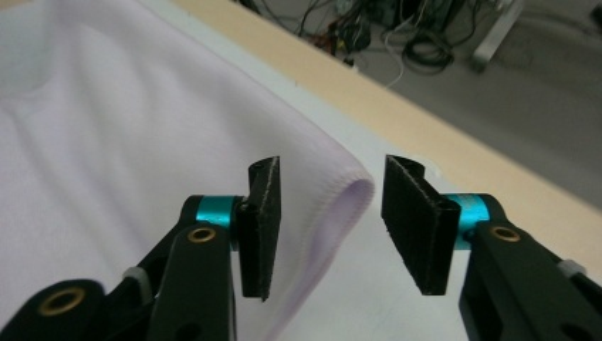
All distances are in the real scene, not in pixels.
[INFO] point (22,144) to point (367,84) straight line: 35.3 cm
[INFO] camera range to point (22,144): 28.7 cm
[INFO] point (452,287) camera range: 21.8 cm
[INFO] point (257,230) to point (450,191) straight line: 23.9 cm
